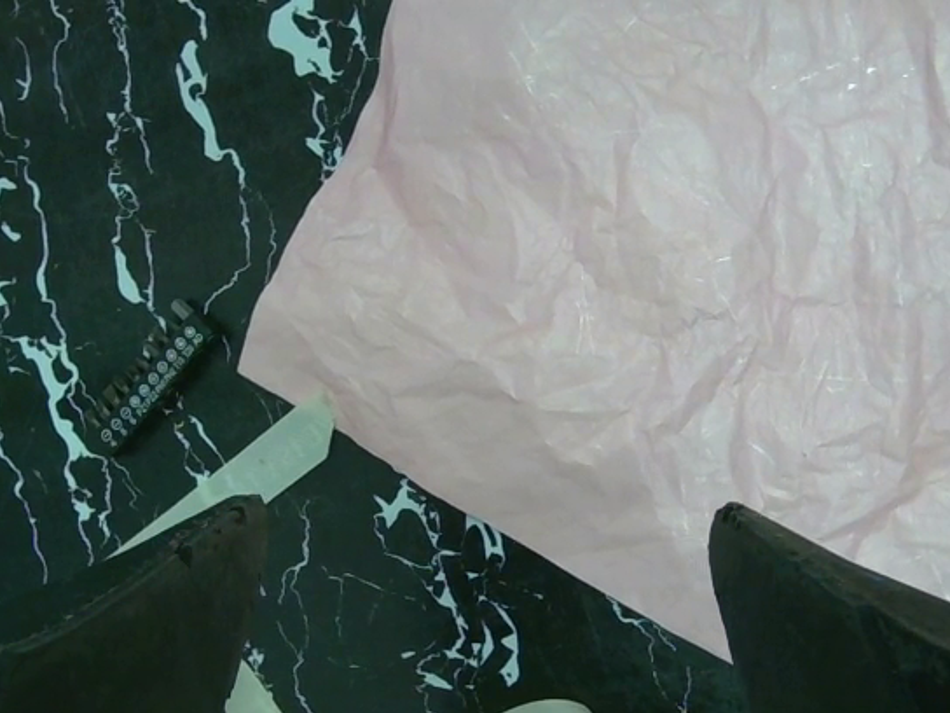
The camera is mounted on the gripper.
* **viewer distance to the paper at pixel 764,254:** 28.1 cm.
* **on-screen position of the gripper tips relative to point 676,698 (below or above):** Above.
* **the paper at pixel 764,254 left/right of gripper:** Right.
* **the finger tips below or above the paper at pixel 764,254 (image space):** Below.
